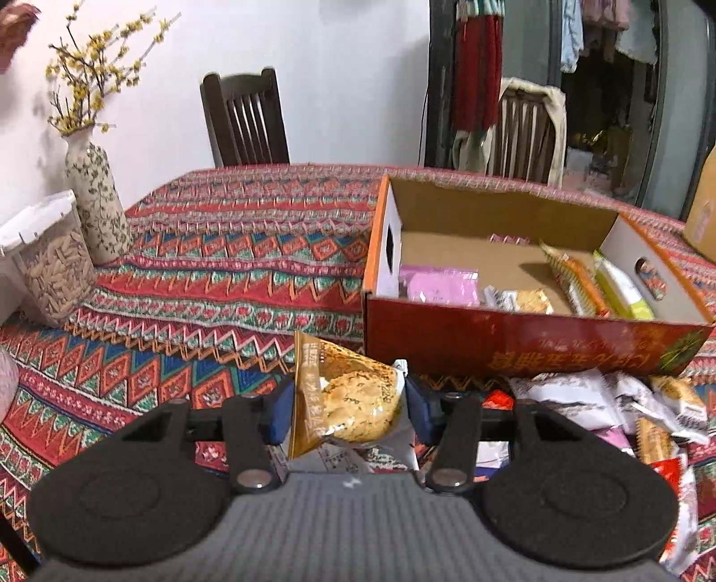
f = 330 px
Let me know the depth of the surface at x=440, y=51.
About 1257 millimetres
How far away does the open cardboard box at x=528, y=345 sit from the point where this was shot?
About 199 millimetres
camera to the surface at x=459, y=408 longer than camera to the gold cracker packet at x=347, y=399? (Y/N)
N
